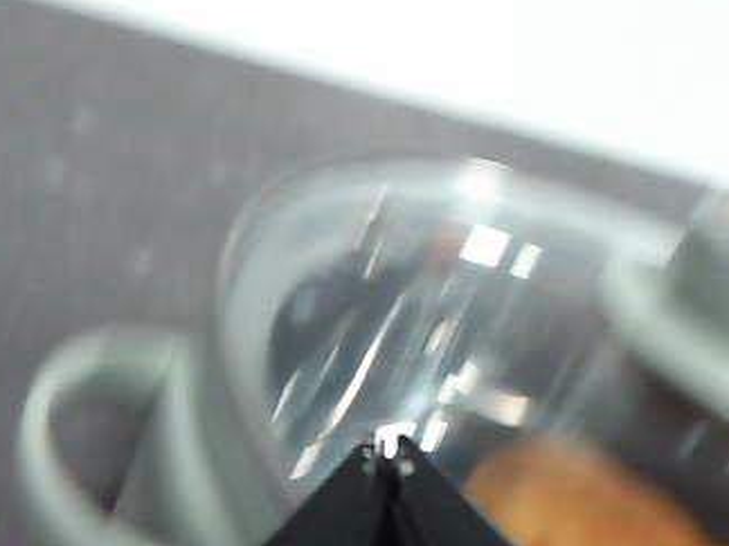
Query: Report the horizontal and vertical correction that brings the gripper in line with the orange-brown potato at [615, 542]. Answer in a sentence.
Result: The horizontal and vertical correction to target the orange-brown potato at [615, 542] is 2.6 in to the right and 4.2 in down.
Query: Determine whether the gripper is lined up with the lid at [415, 308] to a tolerance of 1 in.
Result: Nope.
Query: Along the gripper's pointing direction, would the lid at [415, 308] lie beyond a 10 in advance?
Result: Nope.
